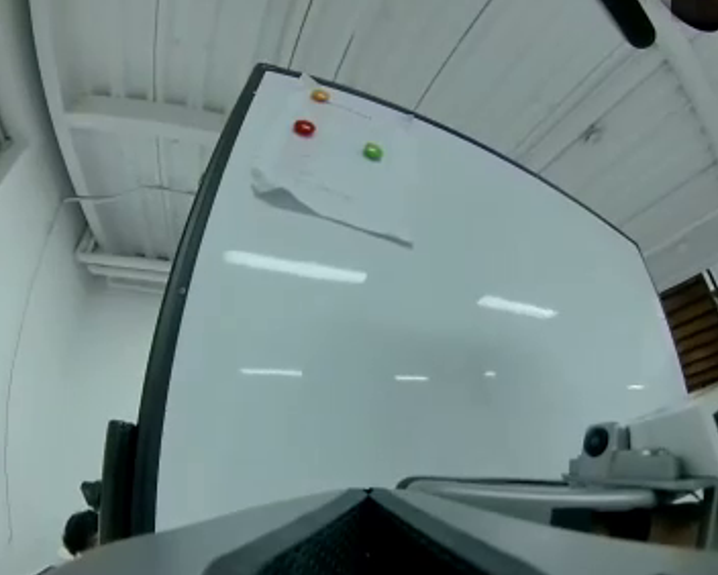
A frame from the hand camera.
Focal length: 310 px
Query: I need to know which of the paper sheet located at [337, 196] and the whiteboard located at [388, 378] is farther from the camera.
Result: The paper sheet is farther.
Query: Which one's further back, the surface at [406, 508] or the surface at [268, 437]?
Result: The farther one is the surface at [268, 437].
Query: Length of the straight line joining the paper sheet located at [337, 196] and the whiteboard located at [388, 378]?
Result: I get 21.0 cm.
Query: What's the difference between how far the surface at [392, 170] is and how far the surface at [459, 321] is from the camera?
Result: Around 8.3 cm deeper.
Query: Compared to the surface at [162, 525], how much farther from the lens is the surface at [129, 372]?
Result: Just about 206.5 cm.
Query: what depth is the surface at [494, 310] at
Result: Looks like 36.4 cm.
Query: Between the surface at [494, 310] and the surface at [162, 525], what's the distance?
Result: My estimate is 39.5 cm.
